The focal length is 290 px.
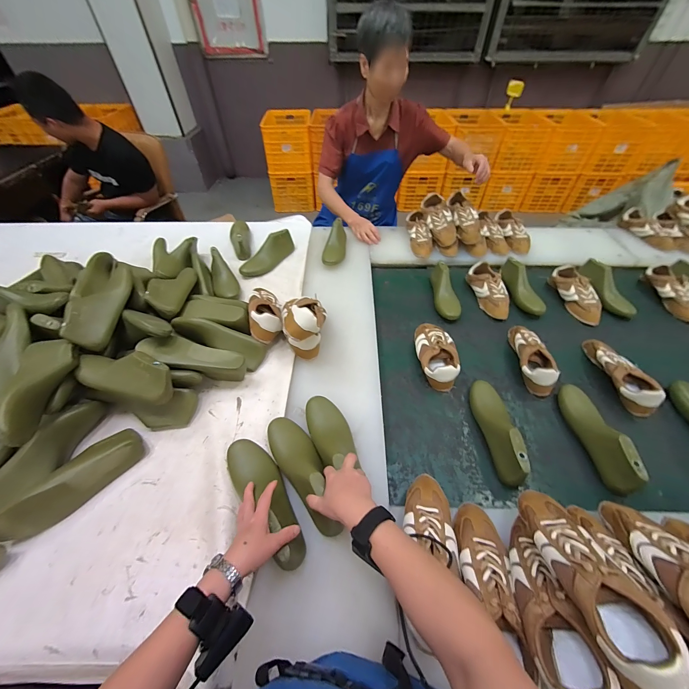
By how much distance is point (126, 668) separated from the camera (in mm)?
297

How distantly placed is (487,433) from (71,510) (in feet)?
2.86

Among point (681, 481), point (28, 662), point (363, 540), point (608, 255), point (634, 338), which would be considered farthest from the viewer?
point (608, 255)

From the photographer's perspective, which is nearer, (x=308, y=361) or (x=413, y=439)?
(x=413, y=439)

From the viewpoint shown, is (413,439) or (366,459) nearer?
(366,459)

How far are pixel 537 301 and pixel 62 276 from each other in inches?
59.42

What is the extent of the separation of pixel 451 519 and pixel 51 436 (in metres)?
0.81

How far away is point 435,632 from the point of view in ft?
0.96

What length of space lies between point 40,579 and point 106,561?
0.10 m

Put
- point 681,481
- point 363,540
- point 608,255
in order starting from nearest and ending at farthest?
point 363,540 < point 681,481 < point 608,255

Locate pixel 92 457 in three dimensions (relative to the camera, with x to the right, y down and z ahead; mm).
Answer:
(-508, 227, 587)

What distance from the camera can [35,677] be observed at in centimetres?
43.7

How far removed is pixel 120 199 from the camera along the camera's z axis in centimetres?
157.5

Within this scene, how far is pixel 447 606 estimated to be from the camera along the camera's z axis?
0.973ft

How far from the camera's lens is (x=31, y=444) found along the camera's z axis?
575mm

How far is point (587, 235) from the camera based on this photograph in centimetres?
123.3

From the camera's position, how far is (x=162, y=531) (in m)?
0.54

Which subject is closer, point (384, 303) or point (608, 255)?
point (384, 303)

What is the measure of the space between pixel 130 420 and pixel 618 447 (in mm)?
1088

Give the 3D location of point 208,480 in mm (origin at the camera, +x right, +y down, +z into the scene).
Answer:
(-275, 275, 591)

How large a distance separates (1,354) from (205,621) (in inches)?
28.00

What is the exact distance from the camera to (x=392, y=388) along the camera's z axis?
30.90 inches

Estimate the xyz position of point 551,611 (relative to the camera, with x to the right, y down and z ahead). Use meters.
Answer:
(0.274, 0.352, 0.385)
